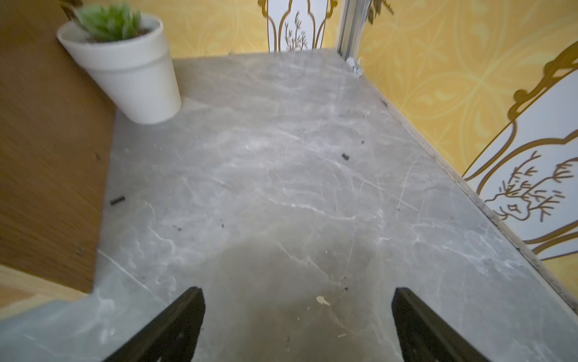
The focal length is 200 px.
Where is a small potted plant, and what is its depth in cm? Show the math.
Pixel: (99, 30)
Edges: (98, 85), (162, 25)
Size in pixels = sqrt((162 - 98)^2 + (85 - 25)^2) = 88 px
Physical size ≈ 8.8 cm
Depth = focal length * physical size / size in pixels = 200 * 8.8 / 88 = 20.0 cm
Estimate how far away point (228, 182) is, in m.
0.22
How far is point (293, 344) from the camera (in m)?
0.14
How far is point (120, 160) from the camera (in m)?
0.22
